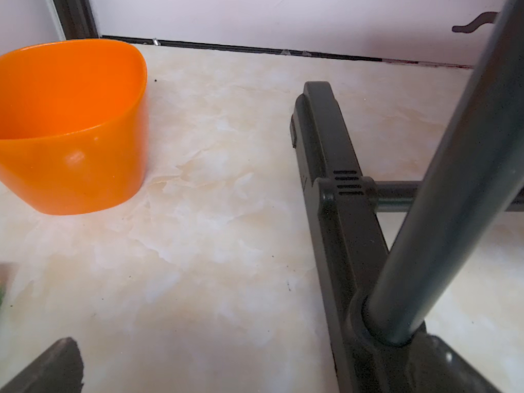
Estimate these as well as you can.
1. Measure the gap from the fingertips to the orange cup. In cm, please.
Close to 25.5 cm.
